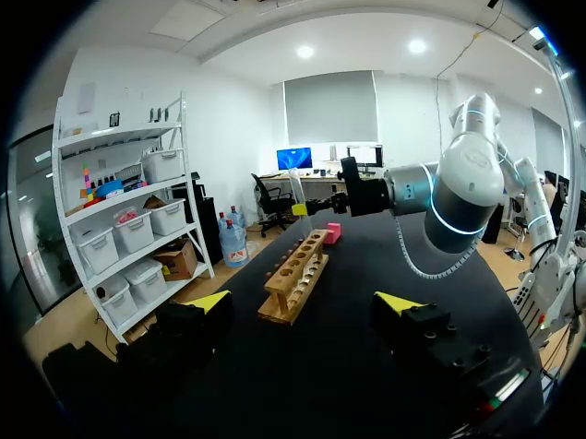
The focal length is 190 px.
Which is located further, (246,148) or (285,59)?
(246,148)

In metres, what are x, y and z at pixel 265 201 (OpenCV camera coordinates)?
(-0.348, -0.226, 2.421)

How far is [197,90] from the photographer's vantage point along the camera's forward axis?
178.0 cm

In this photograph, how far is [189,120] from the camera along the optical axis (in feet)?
5.976

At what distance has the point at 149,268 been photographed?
118.4 cm

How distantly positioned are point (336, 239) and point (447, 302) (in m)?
0.391

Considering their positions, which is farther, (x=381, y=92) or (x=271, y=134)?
(x=271, y=134)

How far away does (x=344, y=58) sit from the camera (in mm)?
1801

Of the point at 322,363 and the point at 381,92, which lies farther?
the point at 381,92

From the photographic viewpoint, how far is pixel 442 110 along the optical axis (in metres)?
1.834

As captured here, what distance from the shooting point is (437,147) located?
2.069m

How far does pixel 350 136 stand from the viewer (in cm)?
261.8

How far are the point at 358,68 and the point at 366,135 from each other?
104.3 centimetres

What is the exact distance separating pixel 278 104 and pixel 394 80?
194.7 centimetres

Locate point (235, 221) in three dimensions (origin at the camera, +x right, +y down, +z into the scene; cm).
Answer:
(-72.7, 2.7, 240.0)

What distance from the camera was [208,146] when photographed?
84.52 inches

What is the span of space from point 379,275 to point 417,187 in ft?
0.726
